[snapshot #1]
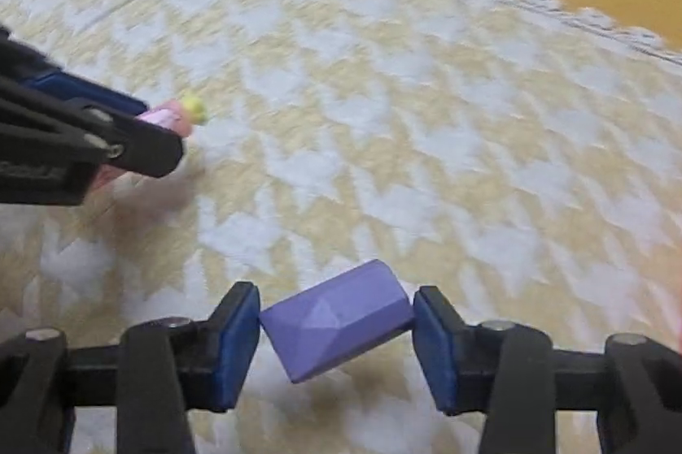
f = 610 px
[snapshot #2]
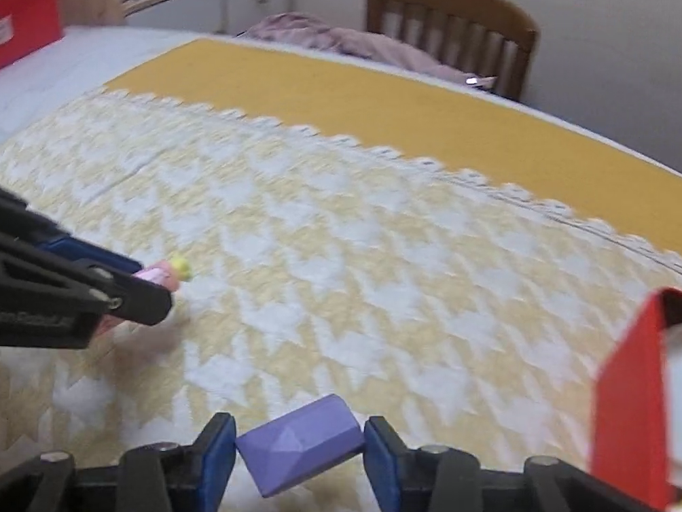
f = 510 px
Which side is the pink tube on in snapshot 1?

left

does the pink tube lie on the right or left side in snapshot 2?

left

